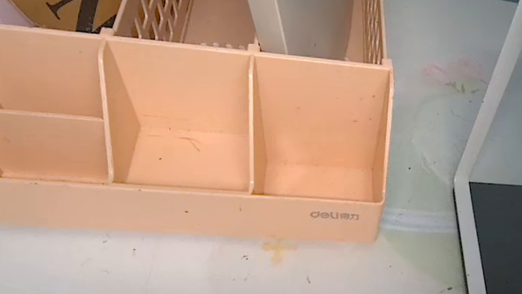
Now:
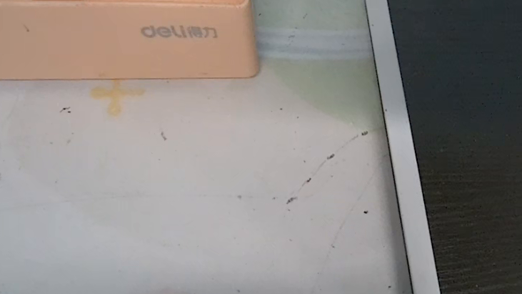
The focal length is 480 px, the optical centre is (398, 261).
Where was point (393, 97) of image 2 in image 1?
[473, 266]
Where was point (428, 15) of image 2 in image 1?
[499, 207]
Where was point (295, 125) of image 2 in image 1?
[400, 278]
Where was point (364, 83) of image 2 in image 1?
[450, 249]
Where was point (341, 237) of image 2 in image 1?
out of view
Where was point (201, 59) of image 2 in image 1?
[343, 229]
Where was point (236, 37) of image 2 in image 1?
[371, 219]
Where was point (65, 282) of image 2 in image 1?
out of view
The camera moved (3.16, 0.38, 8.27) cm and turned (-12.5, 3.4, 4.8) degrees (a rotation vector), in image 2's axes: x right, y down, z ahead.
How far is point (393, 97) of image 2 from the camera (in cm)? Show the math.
Same point in image 1: (473, 266)
Lens distortion: small, but non-square pixels can throw off triangulation
Depth by eye: about 24.3 cm
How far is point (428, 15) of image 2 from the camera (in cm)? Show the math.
Same point in image 1: (499, 207)
Lens distortion: small, but non-square pixels can throw off triangulation
Depth by eye: about 26.2 cm
